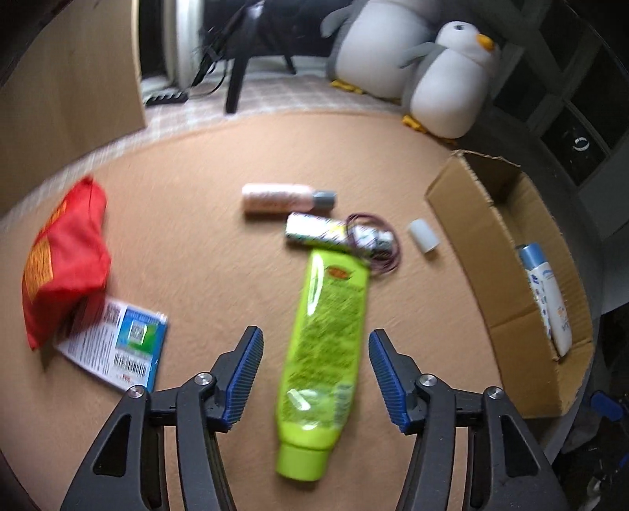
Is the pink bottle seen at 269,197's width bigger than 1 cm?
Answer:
yep
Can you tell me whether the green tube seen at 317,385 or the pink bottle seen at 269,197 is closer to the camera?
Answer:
green tube
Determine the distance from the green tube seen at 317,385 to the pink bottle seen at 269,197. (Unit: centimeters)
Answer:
13.0
